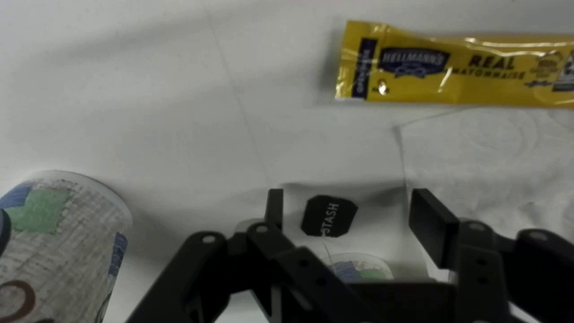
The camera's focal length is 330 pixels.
point <401, 268> depth estimate:
0.222 m
real distance point <120, 189> to point <363, 201>:
0.132 m
point <139, 144> depth from viewpoint:
0.158 m
direct distance point <484, 176>–point <553, 173>:
0.033 m
